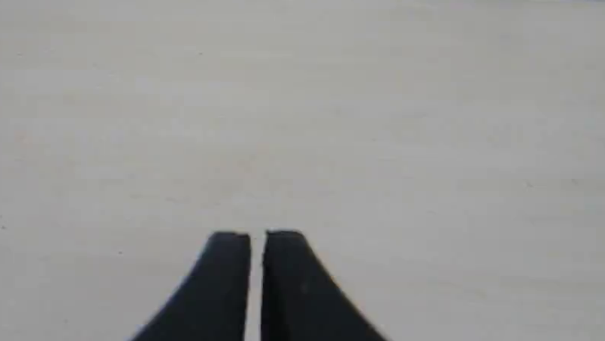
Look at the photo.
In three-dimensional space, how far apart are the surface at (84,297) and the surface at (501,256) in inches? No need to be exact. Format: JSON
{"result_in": 9}
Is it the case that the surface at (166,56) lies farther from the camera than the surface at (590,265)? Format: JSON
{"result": true}
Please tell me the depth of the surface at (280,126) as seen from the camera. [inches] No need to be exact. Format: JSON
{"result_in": 18}
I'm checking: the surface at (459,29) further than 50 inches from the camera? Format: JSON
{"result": false}
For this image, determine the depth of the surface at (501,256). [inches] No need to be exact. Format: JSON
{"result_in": 15}
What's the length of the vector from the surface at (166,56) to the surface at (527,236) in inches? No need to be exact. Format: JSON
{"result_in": 11}
